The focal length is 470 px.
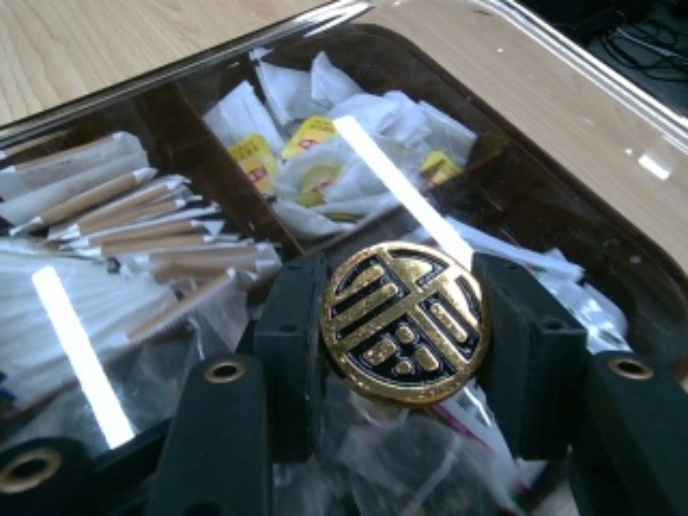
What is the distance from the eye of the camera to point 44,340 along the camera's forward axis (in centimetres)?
17.0

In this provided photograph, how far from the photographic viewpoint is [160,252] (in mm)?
194

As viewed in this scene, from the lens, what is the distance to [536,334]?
0.07 m

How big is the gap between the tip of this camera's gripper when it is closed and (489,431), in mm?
92

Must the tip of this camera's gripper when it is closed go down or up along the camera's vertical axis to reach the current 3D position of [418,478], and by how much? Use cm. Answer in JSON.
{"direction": "down", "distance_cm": 6.3}

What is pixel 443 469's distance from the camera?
0.15 m

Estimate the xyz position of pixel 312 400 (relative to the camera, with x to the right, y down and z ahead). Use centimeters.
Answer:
(-0.5, 2.4, 7.7)

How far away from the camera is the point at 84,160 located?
225mm

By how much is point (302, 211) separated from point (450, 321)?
0.14m

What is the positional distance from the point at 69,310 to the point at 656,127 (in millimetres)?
394

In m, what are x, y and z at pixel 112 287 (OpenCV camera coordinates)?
(-0.090, 0.011, 0.183)

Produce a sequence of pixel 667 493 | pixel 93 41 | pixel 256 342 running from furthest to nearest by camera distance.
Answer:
pixel 93 41 > pixel 256 342 > pixel 667 493

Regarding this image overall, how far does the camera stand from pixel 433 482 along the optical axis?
150 millimetres

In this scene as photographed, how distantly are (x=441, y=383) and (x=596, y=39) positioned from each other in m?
1.90

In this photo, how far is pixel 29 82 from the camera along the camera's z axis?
322 mm

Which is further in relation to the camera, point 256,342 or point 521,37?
point 521,37

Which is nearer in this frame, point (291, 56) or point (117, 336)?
point (117, 336)

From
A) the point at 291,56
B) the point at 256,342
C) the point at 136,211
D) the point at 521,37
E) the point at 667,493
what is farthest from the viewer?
the point at 521,37

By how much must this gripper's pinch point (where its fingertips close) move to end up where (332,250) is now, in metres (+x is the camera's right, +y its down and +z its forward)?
(-0.017, -0.012, 0.092)

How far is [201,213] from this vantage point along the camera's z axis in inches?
8.66

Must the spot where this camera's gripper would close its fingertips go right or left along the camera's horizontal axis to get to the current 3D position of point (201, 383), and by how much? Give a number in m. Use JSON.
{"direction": "left", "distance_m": 0.032}

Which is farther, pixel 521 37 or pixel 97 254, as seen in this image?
pixel 521 37

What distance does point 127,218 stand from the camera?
0.22 meters

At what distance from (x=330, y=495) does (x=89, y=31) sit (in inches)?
14.84

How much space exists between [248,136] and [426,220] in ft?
0.34

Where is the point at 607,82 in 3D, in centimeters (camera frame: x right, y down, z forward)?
(21.4, -14.2, 37.0)
